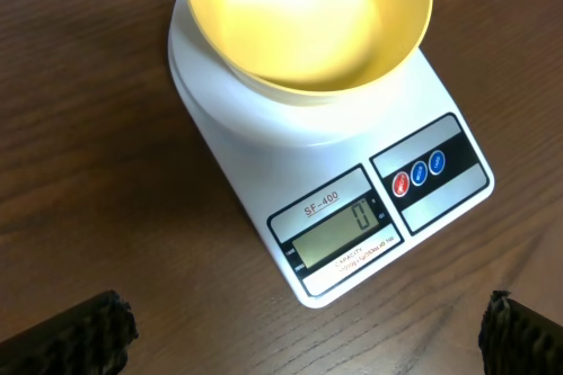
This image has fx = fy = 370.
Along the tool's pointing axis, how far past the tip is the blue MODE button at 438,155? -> 14.9 cm
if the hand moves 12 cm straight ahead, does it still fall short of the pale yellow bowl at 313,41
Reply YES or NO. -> YES
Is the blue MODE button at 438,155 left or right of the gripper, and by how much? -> right by 8.3 cm
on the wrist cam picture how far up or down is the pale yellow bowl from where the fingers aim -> up by 5.6 cm
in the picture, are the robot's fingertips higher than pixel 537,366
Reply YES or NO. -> YES
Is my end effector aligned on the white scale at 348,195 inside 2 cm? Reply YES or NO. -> NO
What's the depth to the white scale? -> 22.1 cm
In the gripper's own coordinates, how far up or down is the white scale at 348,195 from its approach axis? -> down by 2.8 cm
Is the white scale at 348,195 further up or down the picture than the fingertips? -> up
